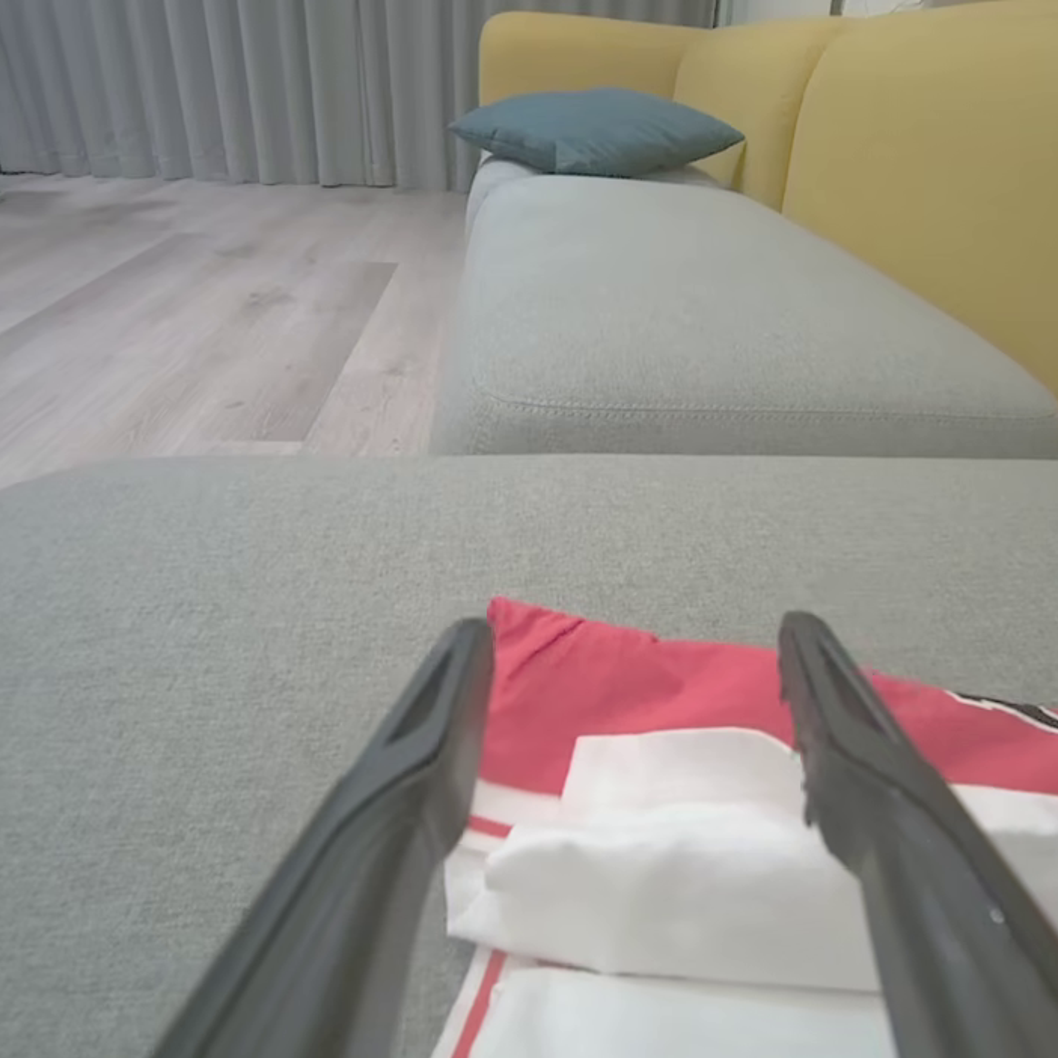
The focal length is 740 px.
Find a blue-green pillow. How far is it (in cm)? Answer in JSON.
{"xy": [608, 133], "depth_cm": 147.1}
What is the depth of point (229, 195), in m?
2.909
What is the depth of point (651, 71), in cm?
240.1
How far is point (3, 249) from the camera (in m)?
2.025
